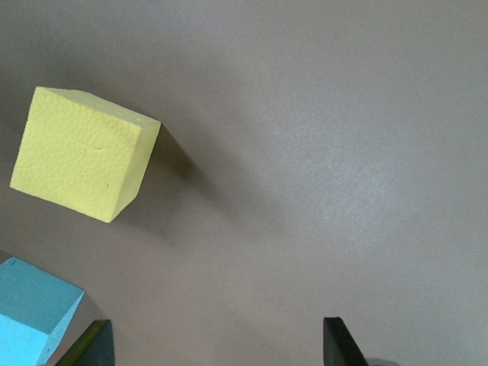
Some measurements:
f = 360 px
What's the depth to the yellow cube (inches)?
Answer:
7.9 in
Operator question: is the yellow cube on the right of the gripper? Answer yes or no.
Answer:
no
